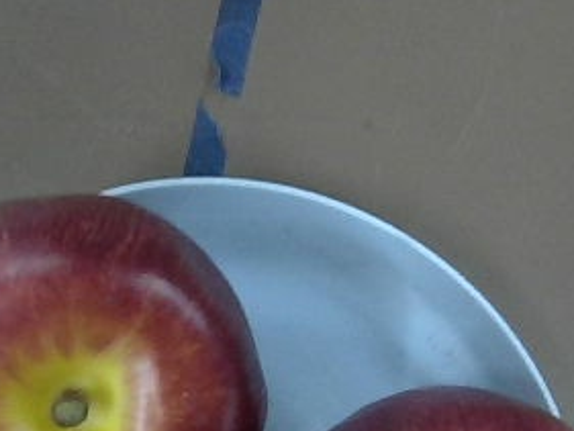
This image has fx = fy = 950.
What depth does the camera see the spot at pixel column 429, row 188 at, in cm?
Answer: 24.8 cm
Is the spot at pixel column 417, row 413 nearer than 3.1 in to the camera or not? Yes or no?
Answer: no
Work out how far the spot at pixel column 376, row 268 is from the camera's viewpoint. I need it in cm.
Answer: 23.2 cm
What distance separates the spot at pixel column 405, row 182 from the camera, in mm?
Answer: 248 mm
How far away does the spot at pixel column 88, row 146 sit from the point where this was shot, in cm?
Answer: 24.1 cm
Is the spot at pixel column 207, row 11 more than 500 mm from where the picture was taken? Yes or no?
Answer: no
